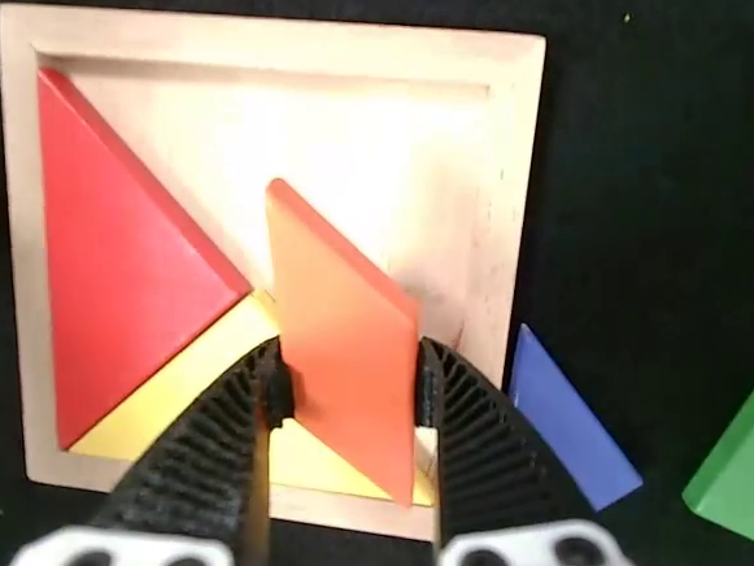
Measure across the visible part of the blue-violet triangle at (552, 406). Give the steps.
Physical size ≈ 4.6 cm
Opposite edges: (515, 357), (621, 497)
Size in the image = √((621 − 515)² + (497 − 357)²) = 176 px
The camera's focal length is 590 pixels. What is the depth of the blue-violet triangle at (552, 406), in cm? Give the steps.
Distance from the camera = focal length × physical size / size in the image = 590 × 4.6 / 176 = 15.4 cm
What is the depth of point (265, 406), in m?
0.113
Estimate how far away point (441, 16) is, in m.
0.133
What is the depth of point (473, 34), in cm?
13.0
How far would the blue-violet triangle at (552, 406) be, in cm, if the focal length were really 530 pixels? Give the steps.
Distance from the camera = focal length × physical size / size in the image = 530 × 4.6 / 176 = 13.9 cm
